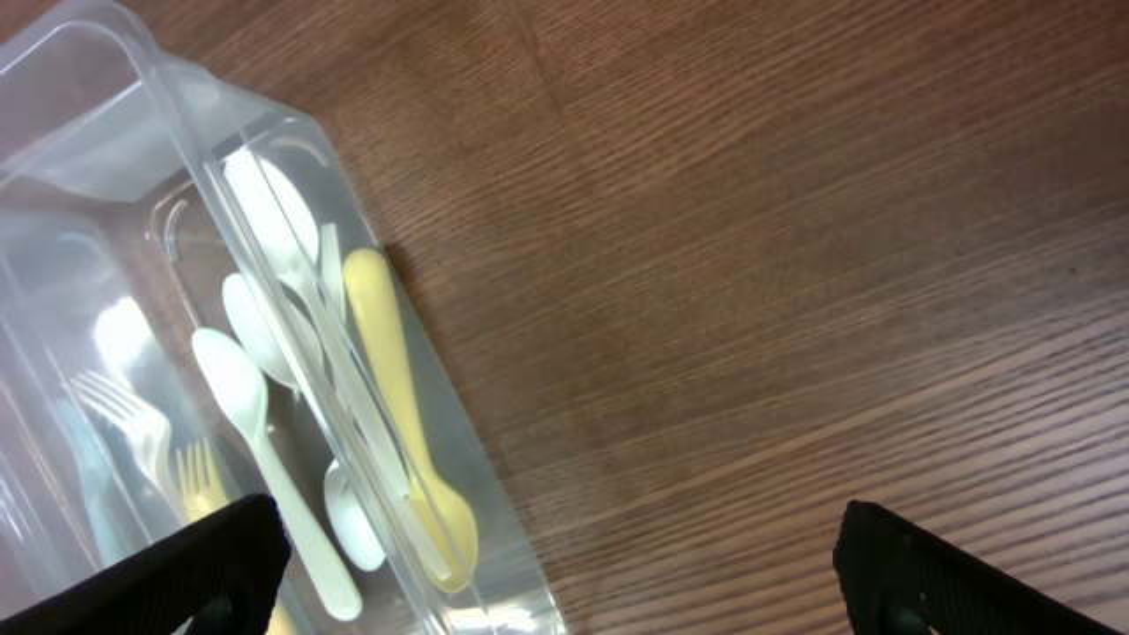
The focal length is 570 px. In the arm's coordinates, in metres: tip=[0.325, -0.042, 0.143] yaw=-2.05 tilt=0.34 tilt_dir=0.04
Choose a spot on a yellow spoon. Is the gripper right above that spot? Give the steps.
Yellow spoon: pixel (371, 290)
Spot straight below the gripper: (622, 348)
Offset right in the image ≈ -0.107 m
Offset up in the image ≈ 0.024 m
Image right, in the arm's axes = (cos(yaw), sin(yaw)) = (cos(-2.05), sin(-2.05)) = (-0.461, -0.887)
Image up, in the arm's axes = (-sin(yaw), cos(yaw)) = (0.887, -0.461)
Move = offset right × image right + offset up × image up = -0.107 × (-0.461, -0.887) + 0.024 × (0.887, -0.461) = (0.071, 0.084) m
Target = tip + move = (0.325, -0.042) + (0.071, 0.084) = (0.396, 0.042) m
Length of the move = √(0.071² + 0.084²) = 0.110 m
Lined up (within 0.02 m)? 0.110 ≥ 0.02, so no
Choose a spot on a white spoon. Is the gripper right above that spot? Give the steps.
White spoon: pixel (233, 376)
Spot straight below the gripper: (622, 348)
Offset right in the image ≈ -0.181 m
Offset up in the image ≈ -0.018 m
Image right, in the arm's axes = (cos(yaw), sin(yaw)) = (cos(-2.05), sin(-2.05)) = (-0.461, -0.887)
Image up, in the arm's axes = (-sin(yaw), cos(yaw)) = (0.887, -0.461)
Move = offset right × image right + offset up × image up = -0.181 × (-0.461, -0.887) + (-0.018) × (0.887, -0.461) = (0.067, 0.169) m
Target = tip + move = (0.325, -0.042) + (0.067, 0.169) = (0.392, 0.127) m
Length of the move = √(0.067² + 0.169²) = 0.182 m
Lined up (within 0.02 m)? 0.182 ≥ 0.02, so no
